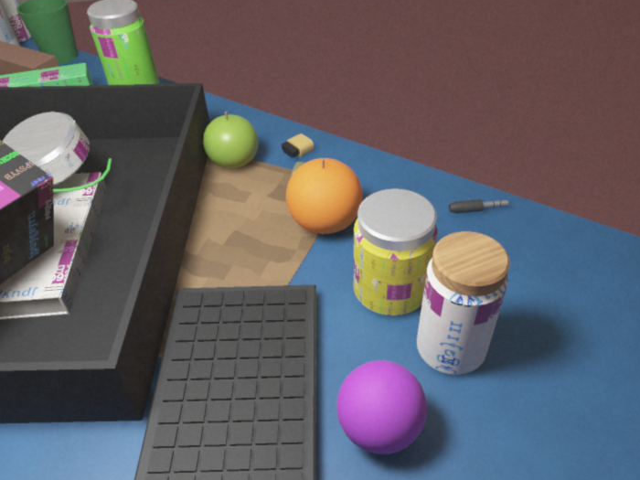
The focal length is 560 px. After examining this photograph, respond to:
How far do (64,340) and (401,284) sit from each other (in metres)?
0.303

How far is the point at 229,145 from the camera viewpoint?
642 millimetres

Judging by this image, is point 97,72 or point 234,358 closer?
point 234,358

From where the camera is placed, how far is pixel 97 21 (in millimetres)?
644

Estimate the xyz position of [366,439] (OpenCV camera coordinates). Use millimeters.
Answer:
(32, 139, 388)

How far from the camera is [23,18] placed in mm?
841

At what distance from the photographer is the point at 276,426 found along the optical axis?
0.422 m

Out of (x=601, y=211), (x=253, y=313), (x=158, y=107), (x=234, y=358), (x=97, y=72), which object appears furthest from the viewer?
(x=601, y=211)

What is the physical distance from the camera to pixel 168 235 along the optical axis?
0.531 meters

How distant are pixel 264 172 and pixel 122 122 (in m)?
0.196

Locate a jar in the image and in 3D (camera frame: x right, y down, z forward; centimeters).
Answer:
[462,301], at (10.2, 4.4, 40.0)

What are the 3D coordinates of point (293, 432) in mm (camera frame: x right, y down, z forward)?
(-19, 144, 418)

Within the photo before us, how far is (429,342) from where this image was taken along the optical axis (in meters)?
0.452

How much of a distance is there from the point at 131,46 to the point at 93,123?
0.377 feet

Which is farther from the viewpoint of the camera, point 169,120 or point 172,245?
point 169,120

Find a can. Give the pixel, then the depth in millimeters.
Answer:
[50,144], 580 millimeters

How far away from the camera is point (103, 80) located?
2.800 ft

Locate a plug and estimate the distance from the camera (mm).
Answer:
(297, 146), 688 mm

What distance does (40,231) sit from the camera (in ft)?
1.708

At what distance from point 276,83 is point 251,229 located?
6.724ft
